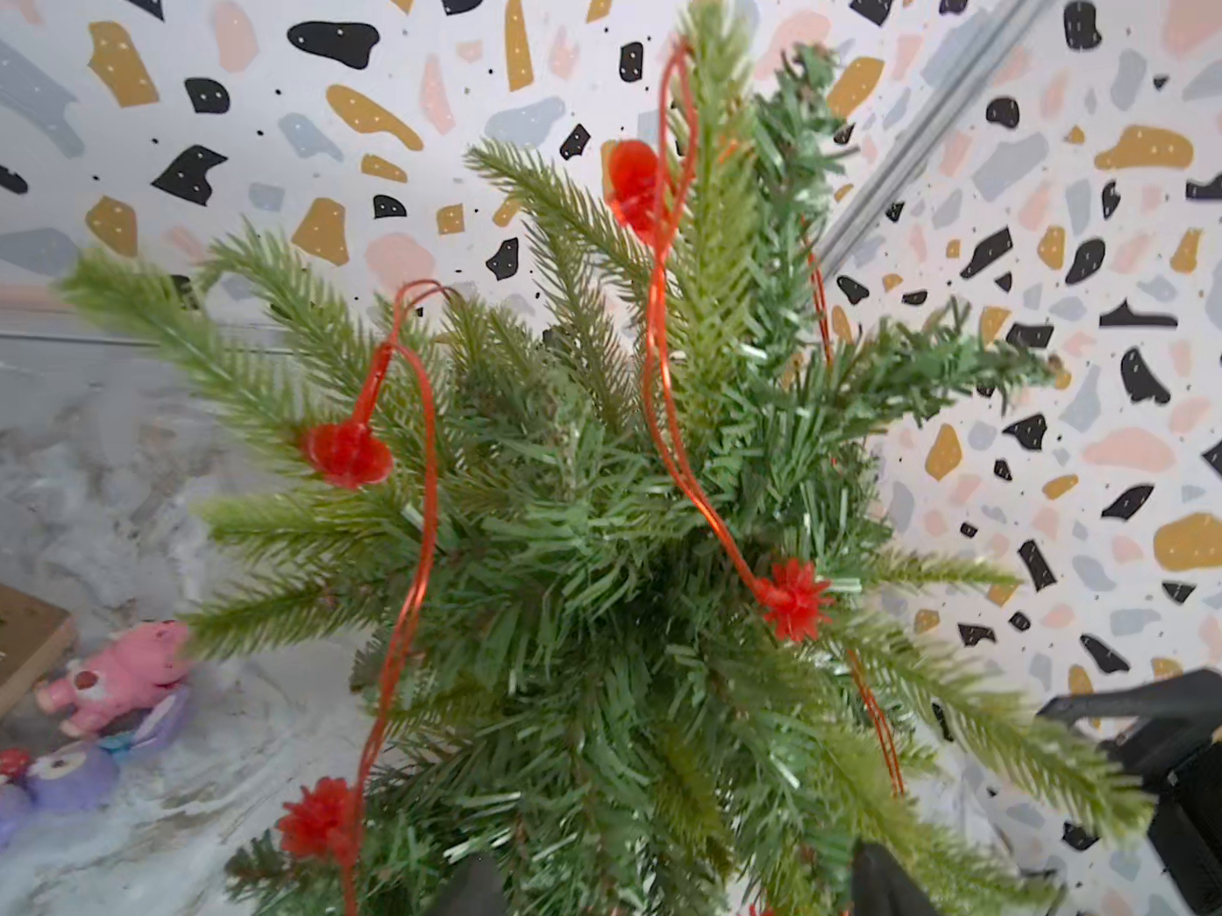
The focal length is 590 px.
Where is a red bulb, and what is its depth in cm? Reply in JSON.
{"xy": [344, 450], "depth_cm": 14.2}
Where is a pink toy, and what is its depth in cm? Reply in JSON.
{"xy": [134, 669], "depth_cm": 30.3}
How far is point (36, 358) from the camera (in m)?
0.375
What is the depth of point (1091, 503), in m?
0.618
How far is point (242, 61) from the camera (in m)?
0.357
